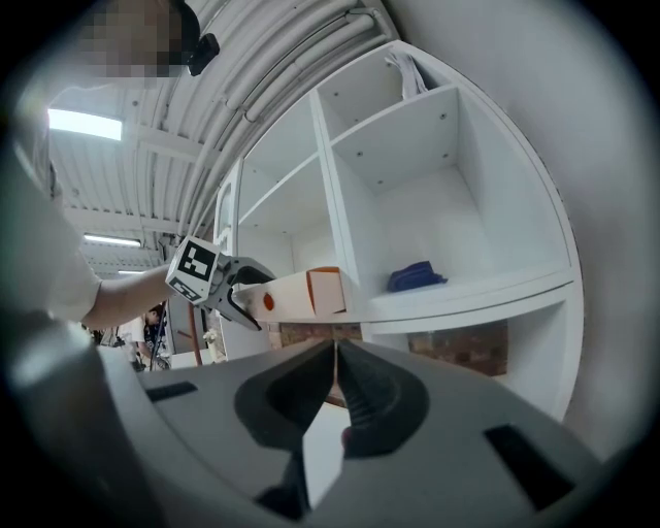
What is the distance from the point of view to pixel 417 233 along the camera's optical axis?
0.386 meters

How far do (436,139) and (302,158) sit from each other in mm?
541

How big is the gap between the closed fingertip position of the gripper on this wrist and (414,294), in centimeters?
12.6

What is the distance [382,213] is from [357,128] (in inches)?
10.24

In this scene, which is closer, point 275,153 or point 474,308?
point 474,308

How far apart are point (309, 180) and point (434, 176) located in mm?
342

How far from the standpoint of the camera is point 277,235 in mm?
618

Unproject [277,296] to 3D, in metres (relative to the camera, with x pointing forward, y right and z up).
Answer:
(0.221, -0.083, -0.050)

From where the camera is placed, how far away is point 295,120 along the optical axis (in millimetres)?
422

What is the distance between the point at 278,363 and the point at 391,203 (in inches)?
18.59

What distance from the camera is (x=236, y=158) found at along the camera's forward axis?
111.4 cm

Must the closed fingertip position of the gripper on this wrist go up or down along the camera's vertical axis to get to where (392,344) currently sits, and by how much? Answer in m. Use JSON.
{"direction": "down", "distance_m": 0.095}

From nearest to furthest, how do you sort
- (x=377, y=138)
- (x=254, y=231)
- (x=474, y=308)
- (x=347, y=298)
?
(x=474, y=308)
(x=347, y=298)
(x=377, y=138)
(x=254, y=231)

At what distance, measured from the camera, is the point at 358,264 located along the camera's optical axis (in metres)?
0.225

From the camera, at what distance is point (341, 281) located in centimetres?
23.2

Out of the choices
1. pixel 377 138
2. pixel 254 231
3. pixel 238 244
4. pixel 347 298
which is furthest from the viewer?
pixel 254 231

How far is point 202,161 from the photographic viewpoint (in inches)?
37.85

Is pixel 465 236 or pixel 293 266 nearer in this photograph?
pixel 465 236

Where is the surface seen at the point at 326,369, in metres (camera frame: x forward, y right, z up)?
(0.094, -0.005, -0.073)

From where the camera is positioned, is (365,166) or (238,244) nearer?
(365,166)

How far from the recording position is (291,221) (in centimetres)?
53.7

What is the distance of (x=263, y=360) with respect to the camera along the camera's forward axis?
0.066 m

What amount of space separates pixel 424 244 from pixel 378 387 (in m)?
0.394

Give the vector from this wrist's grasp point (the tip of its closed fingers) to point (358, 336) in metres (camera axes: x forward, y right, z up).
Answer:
(0.434, 0.098, -0.221)

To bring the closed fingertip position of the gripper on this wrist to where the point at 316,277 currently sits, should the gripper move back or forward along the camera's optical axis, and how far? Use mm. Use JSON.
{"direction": "forward", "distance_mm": 91}

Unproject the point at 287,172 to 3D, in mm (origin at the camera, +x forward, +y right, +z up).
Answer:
(668, -222, 431)

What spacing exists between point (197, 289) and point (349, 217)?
258mm
